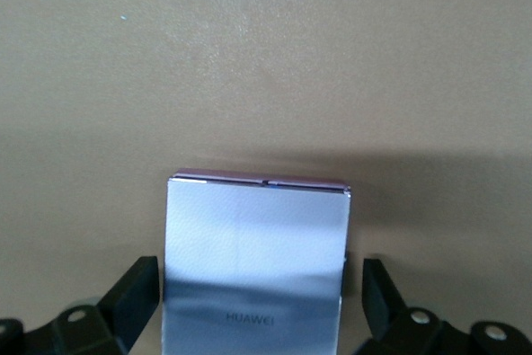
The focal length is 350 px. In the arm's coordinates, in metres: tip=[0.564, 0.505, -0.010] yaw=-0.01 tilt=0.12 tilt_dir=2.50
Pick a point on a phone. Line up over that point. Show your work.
Phone: pixel (255, 243)
Spot straight below the gripper: (264, 267)
Gap right in the image ≈ 0.001 m
Gap up in the image ≈ 0.019 m
Image right, in the arm's axes = (cos(yaw), sin(yaw)) = (cos(-0.01), sin(-0.01)) = (1.000, -0.010)
Image up, in the arm's axes = (-sin(yaw), cos(yaw)) = (0.010, 1.000)
Move = gap right × image right + gap up × image up = 0.001 × (1.000, -0.010) + 0.019 × (0.010, 1.000) = (0.001, 0.019) m
Target = tip + move = (0.564, 0.505) + (0.001, 0.019) = (0.565, 0.524) m
Distance to move = √(0.001² + 0.019²) = 0.019 m
Lined up to begin with (within 0.02 m)? 0.019 < 0.02, so yes
